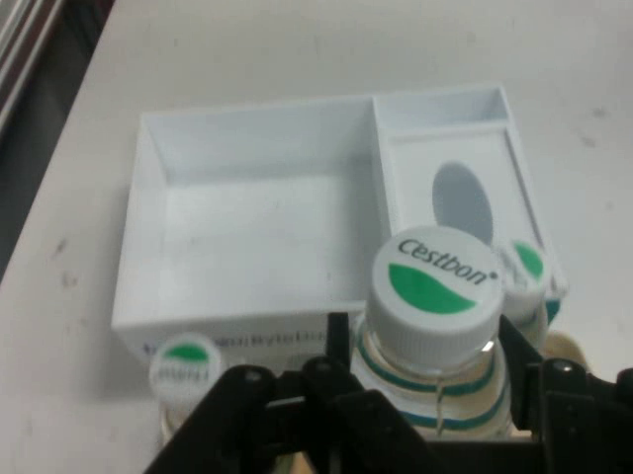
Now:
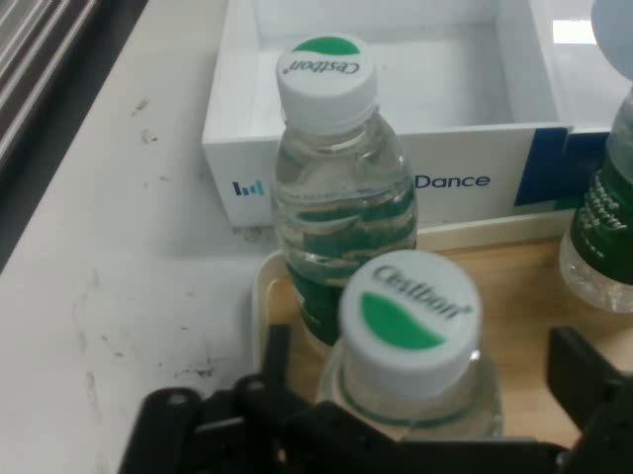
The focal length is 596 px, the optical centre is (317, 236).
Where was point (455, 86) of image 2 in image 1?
[336, 222]
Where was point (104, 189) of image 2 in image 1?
[30, 334]
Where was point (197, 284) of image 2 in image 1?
[115, 428]
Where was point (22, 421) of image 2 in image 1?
out of view
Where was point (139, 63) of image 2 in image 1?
[58, 198]
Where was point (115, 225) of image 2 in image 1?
[41, 371]
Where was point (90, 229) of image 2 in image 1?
[19, 376]
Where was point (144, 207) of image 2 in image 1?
[67, 352]
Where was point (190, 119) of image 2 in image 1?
[106, 258]
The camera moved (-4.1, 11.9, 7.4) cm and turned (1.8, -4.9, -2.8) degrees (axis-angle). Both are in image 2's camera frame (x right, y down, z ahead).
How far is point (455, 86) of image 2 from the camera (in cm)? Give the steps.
In image 1: (336, 222)
Lens distortion: small
Corrected for the turn = (336, 222) rotated by (-1.8, 4.9, 2.8) degrees = (387, 243)
Disparity in y = 243 - 86 = 157 px
Pixels from centre = 243 - 236 = 7 px
Depth = (focal length × move down - pixels from centre × move ahead) / disparity = (596 × 11.9 - 7 × 7.4) / 157 = (7092.4 - 51.8) / 157 = 7040.6 / 157 = 44.8 cm
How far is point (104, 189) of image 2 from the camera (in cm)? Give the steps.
In image 1: (30, 334)
Lens distortion: small
Corrected for the turn = (30, 334) rotated by (-1.8, 4.9, 2.8) degrees = (84, 337)
Disparity in y = 337 - 189 = 148 px
Pixels from centre = 337 - 236 = 101 px
Depth = (focal length × move down - pixels from centre × move ahead) / disparity = (596 × 11.9 - 101 × 7.4) / 148 = (7092.4 - 747.4) / 148 = 6345 / 148 = 42.9 cm
